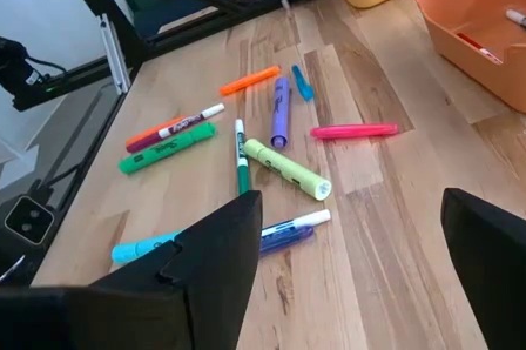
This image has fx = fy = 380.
1. If you stuck a marker halfway between the pink marker at x=351, y=130 and the orange marker at x=241, y=83, which side of the marker would the pink marker at x=351, y=130 be on, left or right?
Right.
2. Which arrow key, right or left, moves a cursor on this image from the pink marker at x=351, y=130 toward the orange marker at x=241, y=83?
Left.
3. Would it be incorrect to say the orange marker at x=241, y=83 sits farther from the lens than the light green marker at x=317, y=186?
No.
